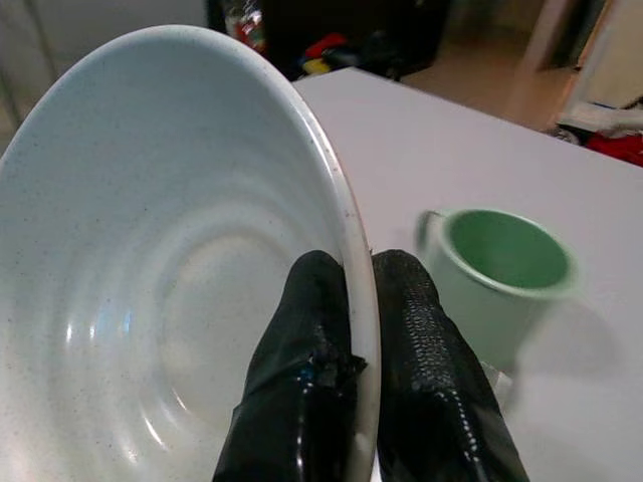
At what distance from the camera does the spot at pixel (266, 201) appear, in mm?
approx. 117 mm

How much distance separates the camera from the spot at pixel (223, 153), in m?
approx. 0.120 m

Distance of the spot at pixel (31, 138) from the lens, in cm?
approx. 12.8 cm

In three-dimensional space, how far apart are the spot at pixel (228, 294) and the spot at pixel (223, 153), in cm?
approx. 4.4 cm

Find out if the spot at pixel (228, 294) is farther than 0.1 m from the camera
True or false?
true

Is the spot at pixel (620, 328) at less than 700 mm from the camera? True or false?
true

